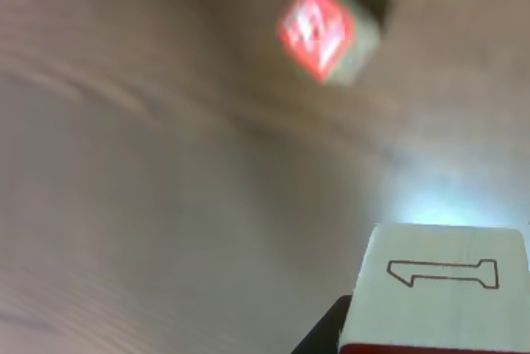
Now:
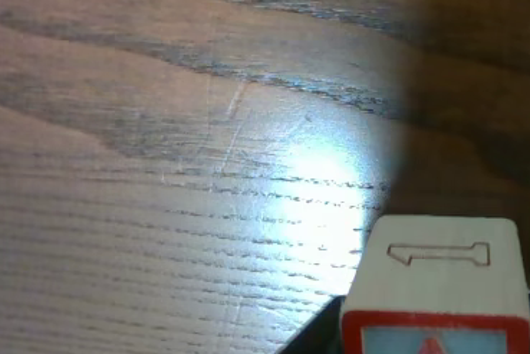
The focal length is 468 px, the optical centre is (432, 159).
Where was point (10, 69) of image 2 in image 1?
[354, 127]
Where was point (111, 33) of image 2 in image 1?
[398, 118]
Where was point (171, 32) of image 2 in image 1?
[421, 120]
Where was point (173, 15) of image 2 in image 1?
[423, 114]
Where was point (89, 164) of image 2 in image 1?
[372, 169]
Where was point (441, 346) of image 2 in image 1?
moved
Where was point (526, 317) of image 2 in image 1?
on the gripper
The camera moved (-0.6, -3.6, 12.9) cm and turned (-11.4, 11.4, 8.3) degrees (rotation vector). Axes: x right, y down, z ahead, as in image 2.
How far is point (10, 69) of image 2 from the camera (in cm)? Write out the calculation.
Match in image 1: (354, 127)
Lens distortion: too large to triangulate
Estimated depth ≈ 9.6 cm
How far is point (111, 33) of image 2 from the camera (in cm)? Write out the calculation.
Match in image 1: (398, 118)
Lens distortion: small
Corrected for the turn = (398, 118) rotated by (11.4, -11.4, -8.3) degrees = (285, 31)
Parallax in x = 285 - 111 = 174 px
Pixels from centre = 285 - 432 = -147 px
Depth = (focal length × move right - pixels from centre × move ahead) / parallax = (468 × (-0.6) - (-147) × 12.9) / 174 = (-280.8 - (-1896.3)) / 174 = 1615.5 / 174 = 9.3 cm
